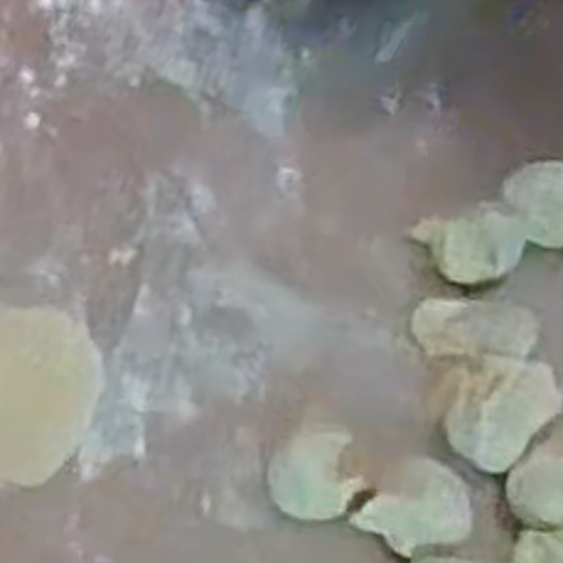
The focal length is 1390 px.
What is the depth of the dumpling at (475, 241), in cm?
51.4
